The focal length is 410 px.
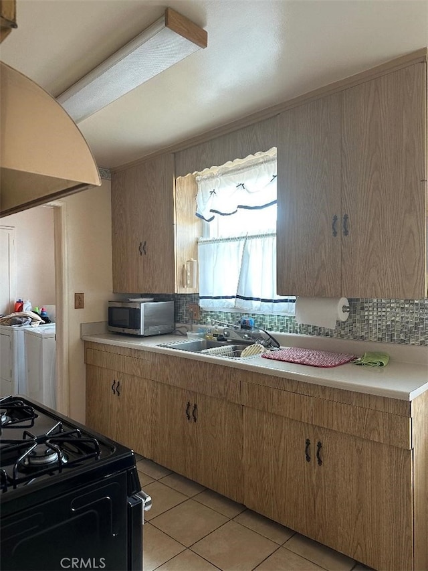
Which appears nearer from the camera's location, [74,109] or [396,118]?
[396,118]

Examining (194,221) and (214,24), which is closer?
(214,24)

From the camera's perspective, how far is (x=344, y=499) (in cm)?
183

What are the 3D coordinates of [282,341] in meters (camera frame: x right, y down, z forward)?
(0.44, 0.36, 2.66)

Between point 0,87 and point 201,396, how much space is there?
1.91 metres

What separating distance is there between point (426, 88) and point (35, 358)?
12.5ft

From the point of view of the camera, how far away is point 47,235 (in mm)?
5148

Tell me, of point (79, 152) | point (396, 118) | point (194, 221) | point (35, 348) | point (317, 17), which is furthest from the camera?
point (35, 348)

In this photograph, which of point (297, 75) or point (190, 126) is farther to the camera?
point (190, 126)

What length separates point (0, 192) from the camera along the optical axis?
4.66 ft

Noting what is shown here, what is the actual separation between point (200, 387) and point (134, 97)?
1.66 meters

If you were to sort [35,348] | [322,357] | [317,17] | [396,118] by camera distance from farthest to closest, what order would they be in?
[35,348] > [322,357] > [396,118] > [317,17]

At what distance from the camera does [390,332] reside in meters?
2.20

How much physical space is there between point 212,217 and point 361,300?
1.31 m

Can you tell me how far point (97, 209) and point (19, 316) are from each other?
1.69 metres

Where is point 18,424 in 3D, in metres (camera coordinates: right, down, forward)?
(-0.66, 0.47, 1.38)

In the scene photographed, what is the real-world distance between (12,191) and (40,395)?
305 centimetres

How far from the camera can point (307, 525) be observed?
196 cm

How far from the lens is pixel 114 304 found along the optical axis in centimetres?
345

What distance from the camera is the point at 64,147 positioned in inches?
39.6

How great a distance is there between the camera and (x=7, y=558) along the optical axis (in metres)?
0.87

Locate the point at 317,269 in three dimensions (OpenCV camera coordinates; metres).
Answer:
(0.55, -0.09, 2.18)

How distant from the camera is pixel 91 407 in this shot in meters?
3.36
